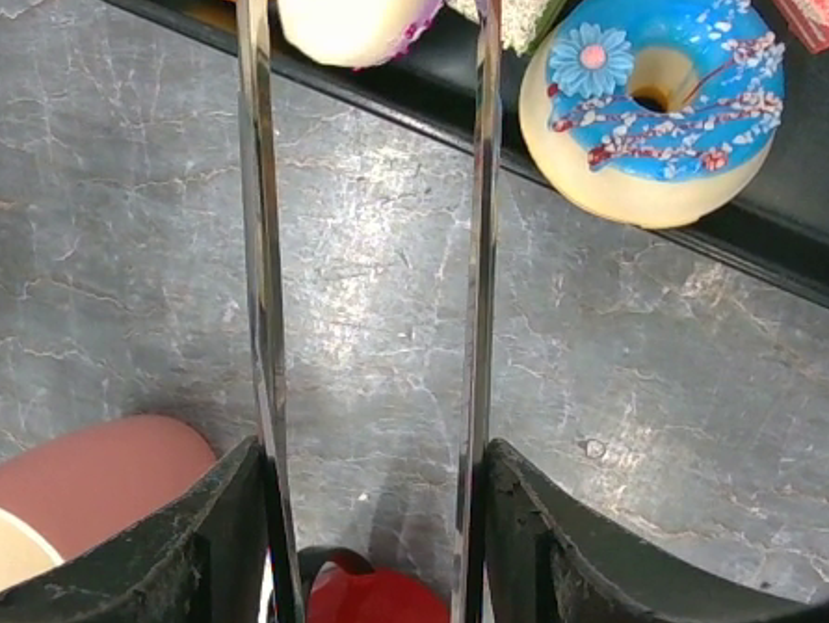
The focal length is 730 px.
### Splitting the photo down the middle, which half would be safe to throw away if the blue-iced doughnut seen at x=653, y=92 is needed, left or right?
Left.

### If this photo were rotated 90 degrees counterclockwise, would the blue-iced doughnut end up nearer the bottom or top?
Top.

